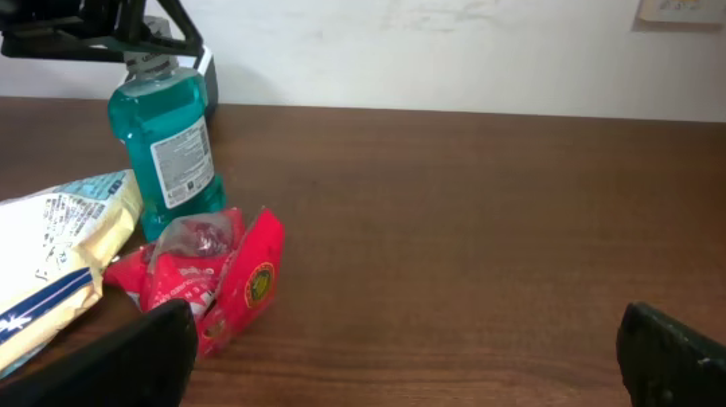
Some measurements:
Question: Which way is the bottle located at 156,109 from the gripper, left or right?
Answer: left

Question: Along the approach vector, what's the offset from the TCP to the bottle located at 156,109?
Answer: roughly 216 millimeters

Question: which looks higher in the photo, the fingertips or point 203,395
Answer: the fingertips

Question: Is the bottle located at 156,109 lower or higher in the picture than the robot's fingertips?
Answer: higher

